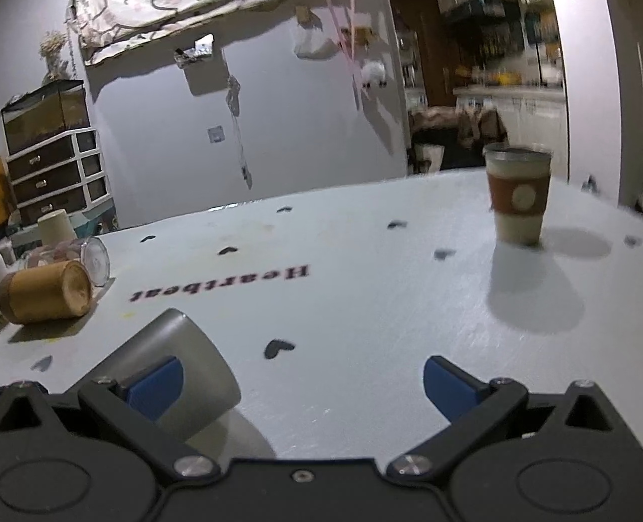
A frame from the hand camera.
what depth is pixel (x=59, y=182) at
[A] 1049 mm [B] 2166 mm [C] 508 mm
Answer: [A]
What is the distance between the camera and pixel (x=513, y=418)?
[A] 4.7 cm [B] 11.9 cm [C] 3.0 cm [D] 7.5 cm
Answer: [D]
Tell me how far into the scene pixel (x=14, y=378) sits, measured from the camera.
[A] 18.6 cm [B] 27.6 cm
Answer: [B]
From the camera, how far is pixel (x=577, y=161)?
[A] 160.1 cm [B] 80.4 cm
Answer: [A]
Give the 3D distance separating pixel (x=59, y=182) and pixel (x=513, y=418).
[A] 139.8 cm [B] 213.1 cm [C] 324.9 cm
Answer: [A]
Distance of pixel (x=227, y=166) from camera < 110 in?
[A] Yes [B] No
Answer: [A]
